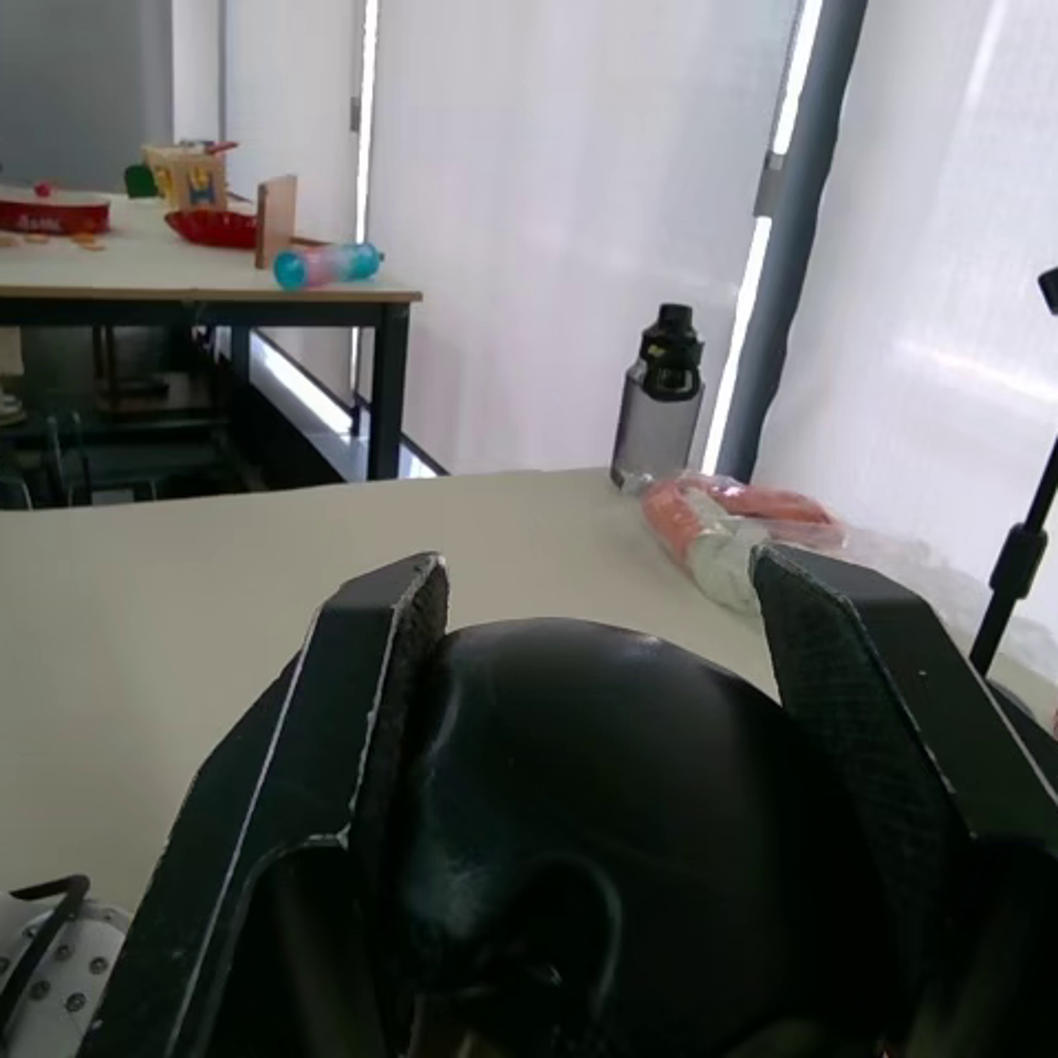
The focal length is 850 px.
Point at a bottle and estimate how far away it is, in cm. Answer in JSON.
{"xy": [660, 408], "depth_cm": 93.5}
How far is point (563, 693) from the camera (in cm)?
7.4
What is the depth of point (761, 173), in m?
1.077
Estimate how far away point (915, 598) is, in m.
0.074
